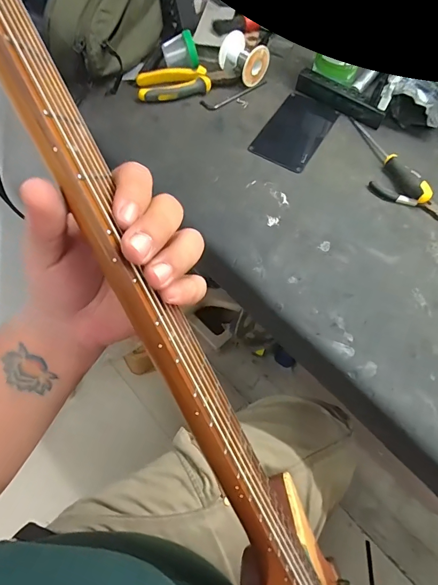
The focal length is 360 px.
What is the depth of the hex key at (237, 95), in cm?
54.2
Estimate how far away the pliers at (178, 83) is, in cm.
53.3
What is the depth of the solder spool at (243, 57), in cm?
53.9
